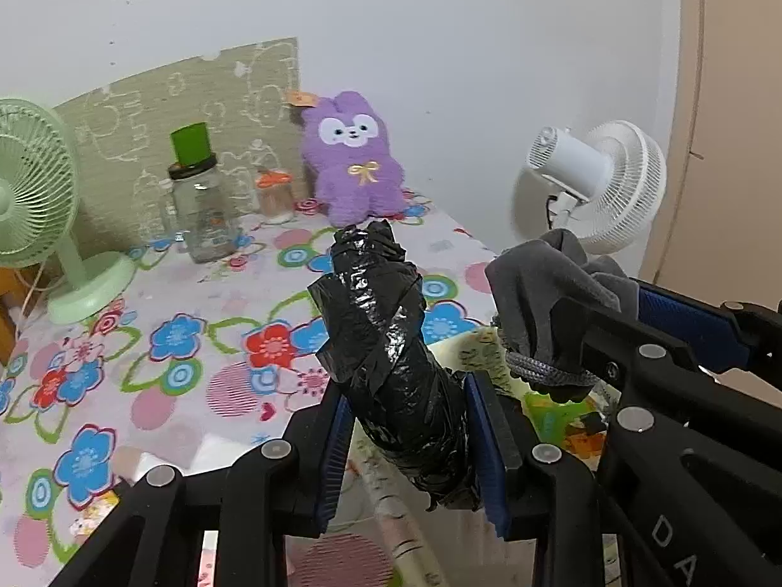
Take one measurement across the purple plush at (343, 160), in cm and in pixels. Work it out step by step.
Actual span ≈ 11.7 cm
Edges: (314, 171), (388, 145)
Span in pixels = √((388 − 314)² + (171 − 145)²) = 78 px
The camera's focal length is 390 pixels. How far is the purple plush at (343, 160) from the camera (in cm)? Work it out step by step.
Depth = focal length × actual span ÷ span in pixels = 390 × 11.7 ÷ 78 = 58.5 cm
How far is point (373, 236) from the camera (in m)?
0.106
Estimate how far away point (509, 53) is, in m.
0.676
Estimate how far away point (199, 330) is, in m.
0.381
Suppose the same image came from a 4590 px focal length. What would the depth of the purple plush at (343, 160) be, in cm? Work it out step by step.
Depth = focal length × actual span ÷ span in pixels = 4590 × 11.7 ÷ 78 = 688.5 cm
